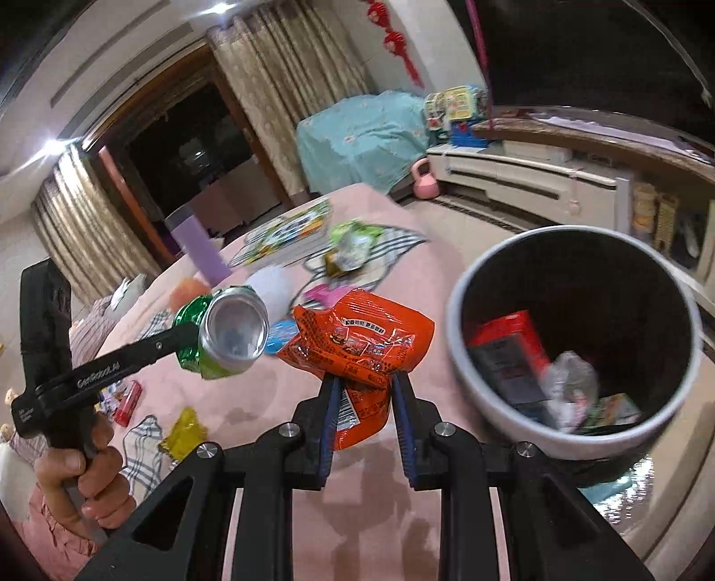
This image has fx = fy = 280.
Input: Which lies at the greater depth: the orange snack wrapper at (358, 340) or the red box at (510, 344)?
A) the red box
B) the orange snack wrapper
Output: A
Input: camera to the white trash bin at (492, 402) distance pls
A) 129 mm
B) 49 mm
C) 80 mm
Output: A
Input: Depth ordering question: point (410, 311) in front of the yellow wrapper at (183, 434) relative to the camera?
A) Yes
B) No
Output: A
Input: Judging from the image, how far is the yellow wrapper at (183, 434) from the red box at (510, 344)?
A) 292 mm
B) 74 mm
C) 37 mm
D) 147 mm
Output: A
